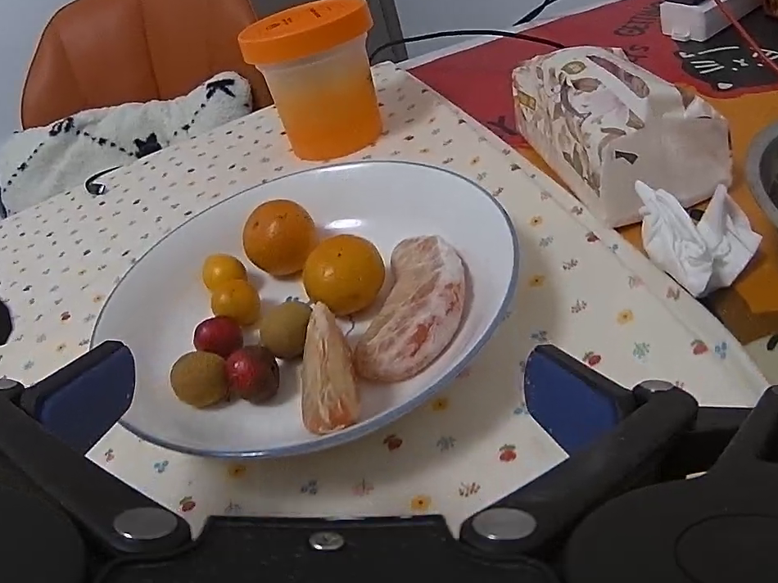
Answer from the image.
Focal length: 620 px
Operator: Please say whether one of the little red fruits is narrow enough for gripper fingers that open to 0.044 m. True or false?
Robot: True
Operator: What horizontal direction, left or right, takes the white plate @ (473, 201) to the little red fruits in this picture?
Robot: Left
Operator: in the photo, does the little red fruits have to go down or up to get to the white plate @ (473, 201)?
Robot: Up
